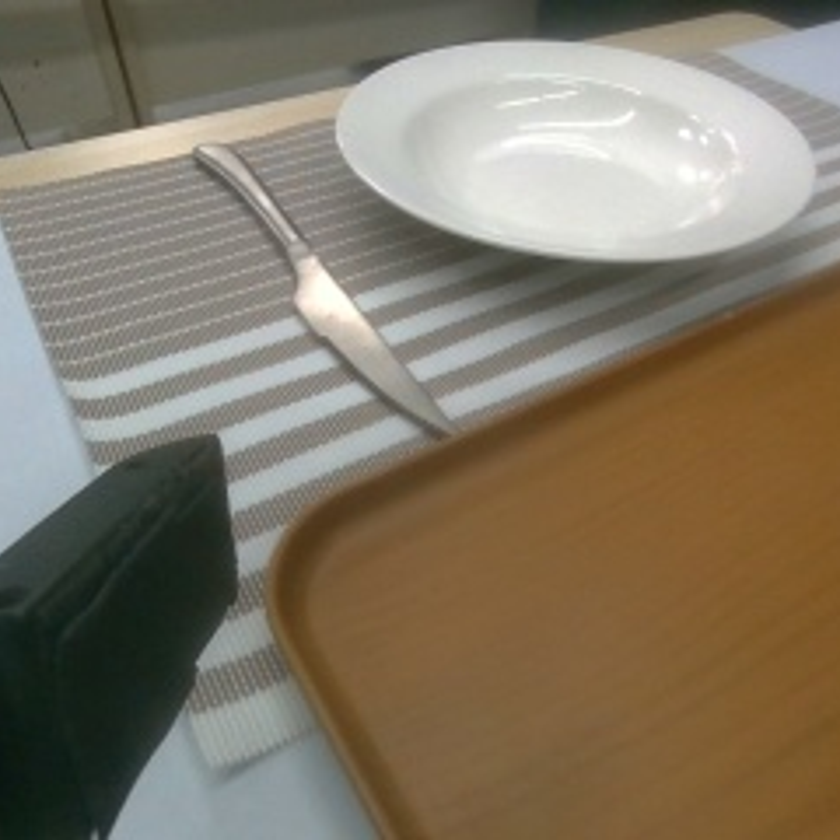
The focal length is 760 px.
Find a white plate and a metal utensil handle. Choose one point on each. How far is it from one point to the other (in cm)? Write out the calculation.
White plate: pixel (565, 148), depth ~ 38.4 cm
Metal utensil handle: pixel (222, 159), depth ~ 35.8 cm
Offset in the image plane ~ 16.5 cm
Depth offset = 38.4 - 35.8 = 2.6 cm
Straight-line distance = sqrt(offset in the image plane**2 + depth offset**2) = sqrt(16.5**2 + 2.6**2) = 16.7 cm
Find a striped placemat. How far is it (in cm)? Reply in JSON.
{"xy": [155, 271], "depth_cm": 30.3}
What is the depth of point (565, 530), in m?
0.22
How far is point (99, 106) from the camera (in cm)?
125.5
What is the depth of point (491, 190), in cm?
35.0
